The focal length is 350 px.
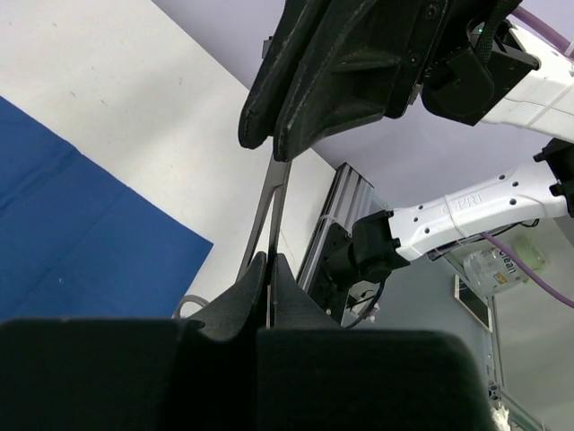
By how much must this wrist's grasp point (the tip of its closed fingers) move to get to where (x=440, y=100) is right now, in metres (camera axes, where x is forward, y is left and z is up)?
(0.088, -0.111, 0.098)

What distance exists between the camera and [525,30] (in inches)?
10.04

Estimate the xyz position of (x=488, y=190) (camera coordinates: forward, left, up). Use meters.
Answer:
(0.417, -0.243, 0.032)

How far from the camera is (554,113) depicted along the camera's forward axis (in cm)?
27.9

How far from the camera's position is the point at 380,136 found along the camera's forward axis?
728 mm

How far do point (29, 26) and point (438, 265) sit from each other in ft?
2.895

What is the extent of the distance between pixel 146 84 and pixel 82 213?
24.7 cm

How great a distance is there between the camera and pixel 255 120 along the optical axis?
0.341 ft

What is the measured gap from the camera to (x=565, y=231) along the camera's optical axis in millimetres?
707

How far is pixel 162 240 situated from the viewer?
17.26 inches

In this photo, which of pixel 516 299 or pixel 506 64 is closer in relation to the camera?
pixel 506 64

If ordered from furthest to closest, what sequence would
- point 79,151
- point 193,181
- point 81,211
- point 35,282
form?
1. point 193,181
2. point 79,151
3. point 81,211
4. point 35,282

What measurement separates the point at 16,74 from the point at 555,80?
55.2cm

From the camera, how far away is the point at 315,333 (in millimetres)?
33

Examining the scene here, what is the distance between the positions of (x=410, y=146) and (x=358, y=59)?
64.1 cm

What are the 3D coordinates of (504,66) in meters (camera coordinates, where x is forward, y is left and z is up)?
(0.231, -0.146, 0.100)

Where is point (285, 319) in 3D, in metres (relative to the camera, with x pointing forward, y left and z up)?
(0.079, 0.000, -0.023)

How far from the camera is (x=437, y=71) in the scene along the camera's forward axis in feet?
0.730

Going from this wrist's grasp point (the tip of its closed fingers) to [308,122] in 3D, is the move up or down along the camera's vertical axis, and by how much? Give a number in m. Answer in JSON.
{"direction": "up", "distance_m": 0.049}

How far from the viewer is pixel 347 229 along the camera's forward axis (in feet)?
2.233

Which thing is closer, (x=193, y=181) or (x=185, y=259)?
(x=185, y=259)

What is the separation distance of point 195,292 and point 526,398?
1299 mm

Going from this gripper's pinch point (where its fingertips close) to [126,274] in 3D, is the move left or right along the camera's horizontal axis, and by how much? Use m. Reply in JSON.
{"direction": "left", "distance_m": 0.173}

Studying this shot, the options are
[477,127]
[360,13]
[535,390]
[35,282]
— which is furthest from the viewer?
[535,390]

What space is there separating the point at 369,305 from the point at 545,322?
0.829 metres

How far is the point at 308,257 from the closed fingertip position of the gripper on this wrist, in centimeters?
44.0

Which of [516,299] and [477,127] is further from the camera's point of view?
[516,299]
